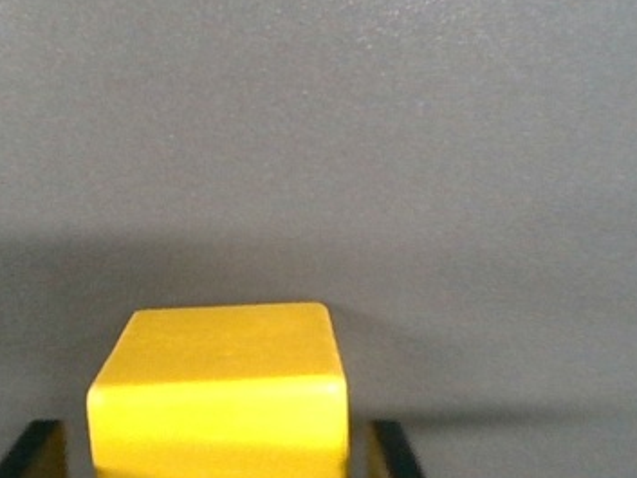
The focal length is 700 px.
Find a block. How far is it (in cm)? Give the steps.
Pixel: (219, 471)
Endpoints: (93, 463), (350, 450)
Apparent size = √((350 − 93)² + (463 − 450)²) = 257 px
Actual size ≈ 4.9 cm
Depth = focal length × actual size ÷ apparent size = 700 × 4.9 ÷ 257 = 13.3 cm
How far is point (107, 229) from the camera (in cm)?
17.9
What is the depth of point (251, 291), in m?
0.18
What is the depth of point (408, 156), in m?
0.18
